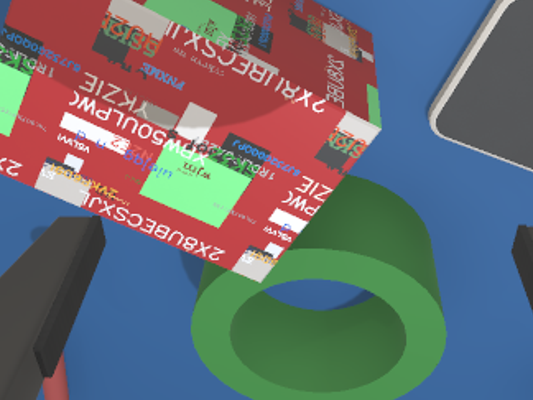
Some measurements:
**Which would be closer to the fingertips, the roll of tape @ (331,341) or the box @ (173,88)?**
box

